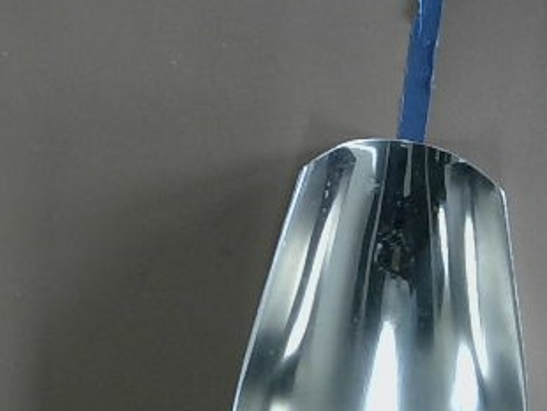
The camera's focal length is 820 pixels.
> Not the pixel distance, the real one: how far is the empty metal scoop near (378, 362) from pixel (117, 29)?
approx. 0.152 m
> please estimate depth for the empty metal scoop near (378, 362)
approx. 0.279 m
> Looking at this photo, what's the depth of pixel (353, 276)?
approx. 0.280 m
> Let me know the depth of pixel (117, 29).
approx. 0.301 m
